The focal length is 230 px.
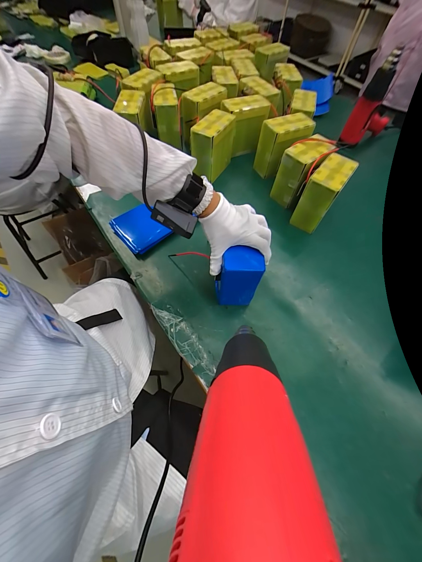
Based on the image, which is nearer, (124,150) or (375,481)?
(124,150)

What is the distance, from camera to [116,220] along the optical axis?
23.54 inches

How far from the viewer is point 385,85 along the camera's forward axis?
703mm

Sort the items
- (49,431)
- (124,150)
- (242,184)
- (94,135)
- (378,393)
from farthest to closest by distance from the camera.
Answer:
1. (242,184)
2. (378,393)
3. (124,150)
4. (94,135)
5. (49,431)

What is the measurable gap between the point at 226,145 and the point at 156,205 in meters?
0.477

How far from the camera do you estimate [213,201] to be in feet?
1.211

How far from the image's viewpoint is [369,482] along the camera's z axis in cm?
36.5

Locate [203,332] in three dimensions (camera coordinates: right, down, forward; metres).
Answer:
(-0.016, 0.109, 0.484)

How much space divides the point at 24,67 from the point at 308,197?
1.764 feet

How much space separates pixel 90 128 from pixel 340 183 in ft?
1.689

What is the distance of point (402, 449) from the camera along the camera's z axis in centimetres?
38.8

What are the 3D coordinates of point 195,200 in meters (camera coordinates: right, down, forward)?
(-0.025, -0.126, 0.358)

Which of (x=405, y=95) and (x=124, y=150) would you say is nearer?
(x=124, y=150)

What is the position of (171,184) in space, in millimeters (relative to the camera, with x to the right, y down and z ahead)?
(-58, -142, 334)

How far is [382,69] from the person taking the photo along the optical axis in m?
0.687

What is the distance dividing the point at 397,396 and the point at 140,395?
504 mm

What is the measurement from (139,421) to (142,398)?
55 millimetres

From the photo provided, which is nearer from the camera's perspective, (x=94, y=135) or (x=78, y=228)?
(x=94, y=135)

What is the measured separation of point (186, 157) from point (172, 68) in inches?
28.93

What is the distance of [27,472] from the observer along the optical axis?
175 millimetres

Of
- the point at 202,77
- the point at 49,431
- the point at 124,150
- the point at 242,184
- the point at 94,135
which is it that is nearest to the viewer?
the point at 49,431

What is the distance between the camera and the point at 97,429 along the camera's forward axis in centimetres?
24.5

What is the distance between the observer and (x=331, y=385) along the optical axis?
1.442ft
